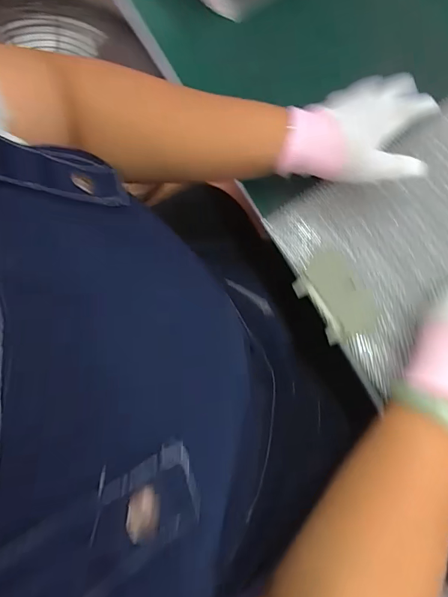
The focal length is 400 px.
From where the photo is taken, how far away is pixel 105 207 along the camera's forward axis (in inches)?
10.24

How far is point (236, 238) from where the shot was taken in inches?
20.85

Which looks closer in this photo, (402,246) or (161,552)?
(161,552)

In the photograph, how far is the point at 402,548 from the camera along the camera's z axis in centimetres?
25.0

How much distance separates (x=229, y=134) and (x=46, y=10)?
2.219 ft

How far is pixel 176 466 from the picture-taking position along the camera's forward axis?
20.6cm

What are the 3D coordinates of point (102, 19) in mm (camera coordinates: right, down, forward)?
(-227, -530, 713)

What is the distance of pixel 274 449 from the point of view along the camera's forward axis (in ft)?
1.378

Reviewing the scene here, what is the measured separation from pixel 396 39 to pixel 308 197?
0.370 meters

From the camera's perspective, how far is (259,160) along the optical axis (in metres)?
0.331

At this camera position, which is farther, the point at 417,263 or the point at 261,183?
the point at 261,183

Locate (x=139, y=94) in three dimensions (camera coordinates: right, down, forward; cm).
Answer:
(-6.7, -16.7, 31.2)

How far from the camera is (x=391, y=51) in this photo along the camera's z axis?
1.746 feet

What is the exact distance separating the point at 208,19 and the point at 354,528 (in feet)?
1.787

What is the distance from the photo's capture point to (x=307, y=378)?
461 mm

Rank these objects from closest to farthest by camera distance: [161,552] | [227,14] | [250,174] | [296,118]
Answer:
[161,552] < [296,118] < [250,174] < [227,14]

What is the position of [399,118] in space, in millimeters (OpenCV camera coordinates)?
(160, -166, 319)

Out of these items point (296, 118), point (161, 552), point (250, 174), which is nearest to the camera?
point (161, 552)

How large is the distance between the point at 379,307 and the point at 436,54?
1.571ft

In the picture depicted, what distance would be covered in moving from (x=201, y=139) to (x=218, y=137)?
0.015 m

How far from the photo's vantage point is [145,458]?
0.204 meters

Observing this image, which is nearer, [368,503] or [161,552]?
[161,552]

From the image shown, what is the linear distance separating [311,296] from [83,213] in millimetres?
218
